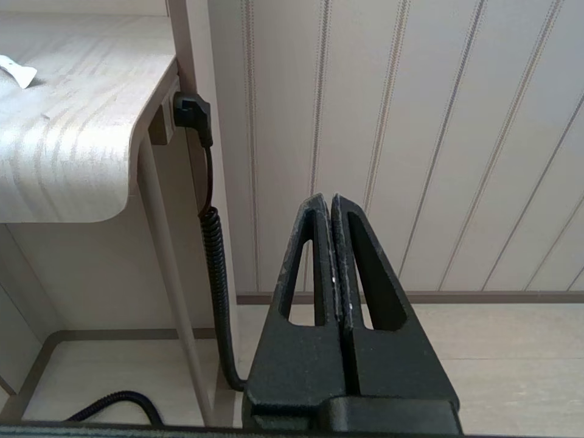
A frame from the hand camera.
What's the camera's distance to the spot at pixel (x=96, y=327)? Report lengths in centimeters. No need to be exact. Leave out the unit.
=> 120
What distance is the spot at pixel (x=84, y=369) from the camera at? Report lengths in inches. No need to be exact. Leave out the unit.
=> 46
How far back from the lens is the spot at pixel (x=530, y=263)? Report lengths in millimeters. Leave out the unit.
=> 1047
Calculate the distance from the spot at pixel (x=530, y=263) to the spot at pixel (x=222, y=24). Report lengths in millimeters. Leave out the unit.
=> 965
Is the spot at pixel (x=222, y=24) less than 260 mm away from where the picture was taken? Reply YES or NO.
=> NO
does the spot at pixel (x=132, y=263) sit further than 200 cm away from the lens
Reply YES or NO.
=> NO
